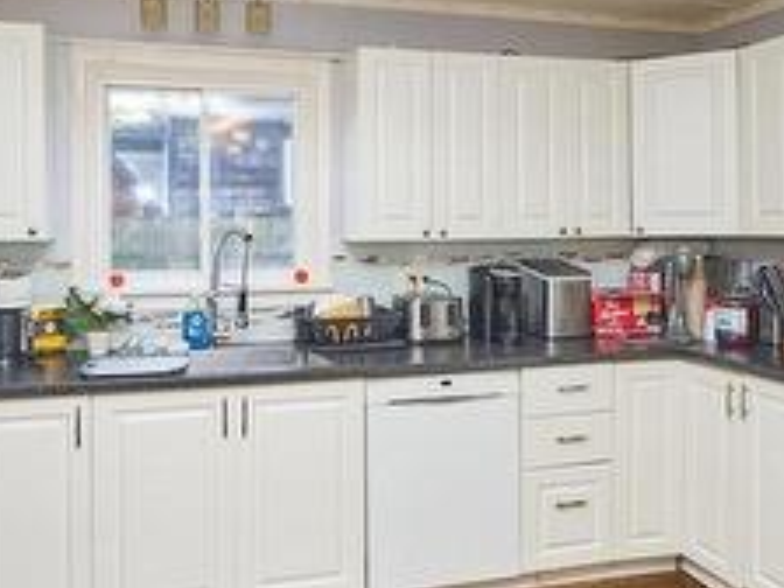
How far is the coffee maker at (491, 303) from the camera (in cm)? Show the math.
Opposite edges: (493, 262), (493, 344)
Physical span ≈ 35.7 cm
Span in the image = 344 − 262 = 82 px
Focal length ≈ 770 px
Distance from the camera = focal length × physical span / span in the image = 770 × 35.7 / 82 = 335.2 cm
